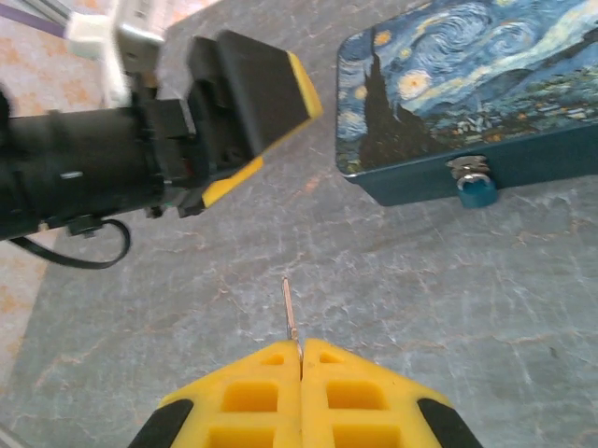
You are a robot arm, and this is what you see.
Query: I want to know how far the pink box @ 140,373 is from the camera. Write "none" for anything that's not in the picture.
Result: none
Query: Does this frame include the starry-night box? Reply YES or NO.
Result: YES.
